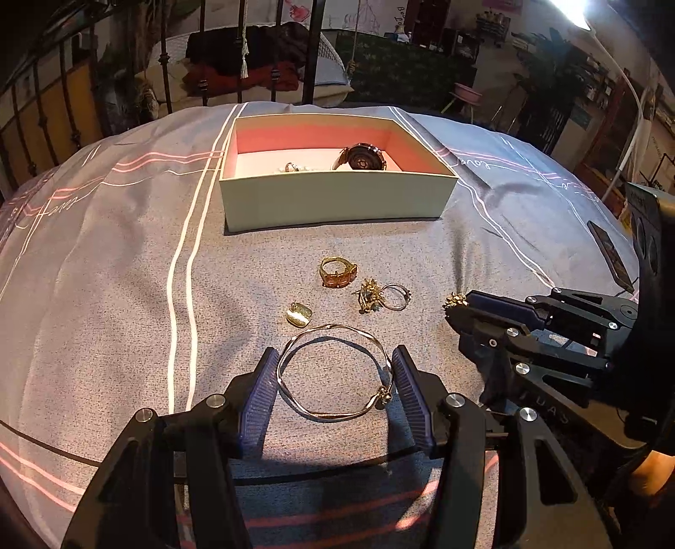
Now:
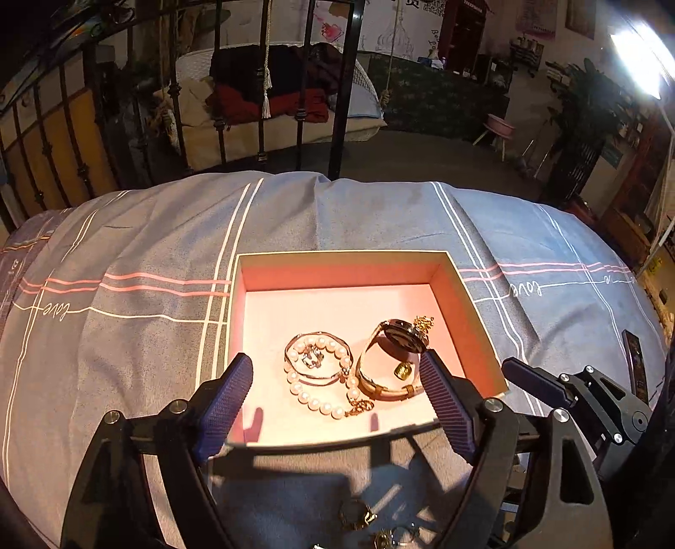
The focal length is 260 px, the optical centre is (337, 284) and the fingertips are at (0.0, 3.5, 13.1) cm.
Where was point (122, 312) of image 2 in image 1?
[130, 181]
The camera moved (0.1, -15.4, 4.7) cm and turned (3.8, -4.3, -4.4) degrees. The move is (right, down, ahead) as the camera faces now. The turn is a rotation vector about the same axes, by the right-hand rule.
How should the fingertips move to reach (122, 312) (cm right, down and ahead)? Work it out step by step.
In image 1: (130, 181)
Lens distortion: too large to triangulate
Depth by eye: about 19.2 cm
Right of the camera: about -21.5 cm
Down from the camera: about 2.8 cm
Offset = (right, down, depth) - fingertips = (-21.5, 2.8, 19.2) - (0.0, 3.5, 13.1) = (-21.5, -0.7, 6.1) cm
Between the fingers? no
